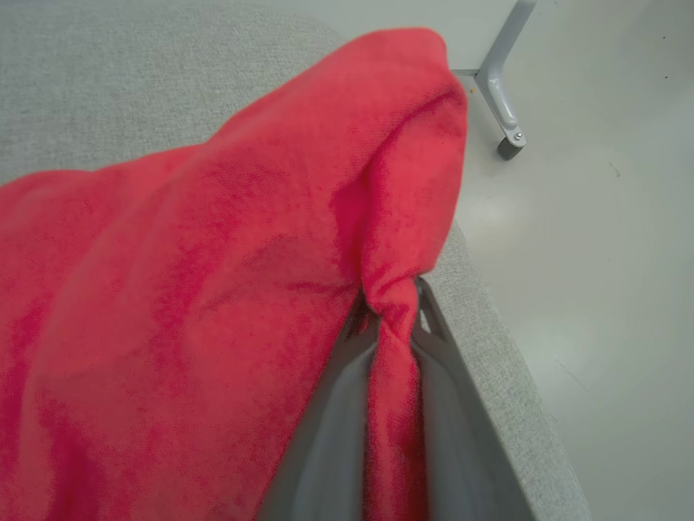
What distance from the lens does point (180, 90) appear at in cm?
21.2

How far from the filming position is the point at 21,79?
192 millimetres

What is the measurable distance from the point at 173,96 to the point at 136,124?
0.028 metres

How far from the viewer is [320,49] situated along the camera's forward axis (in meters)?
0.270

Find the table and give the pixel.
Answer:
(496, 346)

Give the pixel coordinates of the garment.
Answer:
(171, 289)

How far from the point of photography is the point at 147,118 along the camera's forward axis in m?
0.198

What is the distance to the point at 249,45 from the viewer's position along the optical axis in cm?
24.6

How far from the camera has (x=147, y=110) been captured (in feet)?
0.656

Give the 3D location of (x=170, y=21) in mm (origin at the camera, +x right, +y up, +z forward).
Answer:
(-116, 157, 238)

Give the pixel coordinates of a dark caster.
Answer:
(510, 150)

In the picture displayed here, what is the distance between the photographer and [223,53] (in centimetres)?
23.5

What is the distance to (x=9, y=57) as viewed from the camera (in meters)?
0.197

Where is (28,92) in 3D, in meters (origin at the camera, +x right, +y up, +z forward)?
(-0.163, 0.086, 0.189)

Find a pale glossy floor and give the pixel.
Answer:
(677,289)
